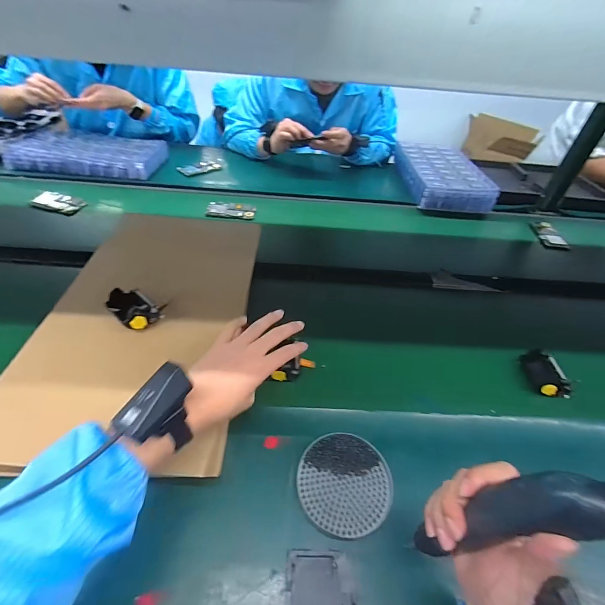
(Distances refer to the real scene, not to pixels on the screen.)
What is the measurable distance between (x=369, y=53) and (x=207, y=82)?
133.9 cm

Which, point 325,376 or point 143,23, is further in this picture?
point 325,376

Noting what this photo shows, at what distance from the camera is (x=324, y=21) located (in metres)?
0.182

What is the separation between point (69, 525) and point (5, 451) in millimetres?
288

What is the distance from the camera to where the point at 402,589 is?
1.148 ft

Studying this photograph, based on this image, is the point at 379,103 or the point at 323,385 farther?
the point at 379,103

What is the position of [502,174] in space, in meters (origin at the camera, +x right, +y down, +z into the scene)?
(0.712, -0.457, 1.191)

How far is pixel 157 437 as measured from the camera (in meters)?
0.306

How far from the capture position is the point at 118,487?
0.280 metres

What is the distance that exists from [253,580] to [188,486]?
124 millimetres

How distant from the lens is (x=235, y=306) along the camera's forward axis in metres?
0.559

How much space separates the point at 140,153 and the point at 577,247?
4.366 feet

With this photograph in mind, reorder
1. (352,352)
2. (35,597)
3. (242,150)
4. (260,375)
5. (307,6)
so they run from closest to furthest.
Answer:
(307,6)
(35,597)
(260,375)
(352,352)
(242,150)

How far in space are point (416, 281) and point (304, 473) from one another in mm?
476

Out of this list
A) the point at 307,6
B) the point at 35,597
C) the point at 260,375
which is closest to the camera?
the point at 307,6

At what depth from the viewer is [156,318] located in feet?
1.701

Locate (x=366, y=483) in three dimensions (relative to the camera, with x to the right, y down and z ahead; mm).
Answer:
(80, 225, 416)

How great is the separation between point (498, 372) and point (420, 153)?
80.4cm

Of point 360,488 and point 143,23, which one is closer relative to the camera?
point 143,23

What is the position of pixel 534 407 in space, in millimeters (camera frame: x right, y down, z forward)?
(387, 175, 558)

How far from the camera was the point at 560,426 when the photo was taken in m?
0.477

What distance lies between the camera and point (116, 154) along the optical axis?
0.936 meters

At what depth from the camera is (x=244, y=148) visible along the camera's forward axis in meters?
1.101
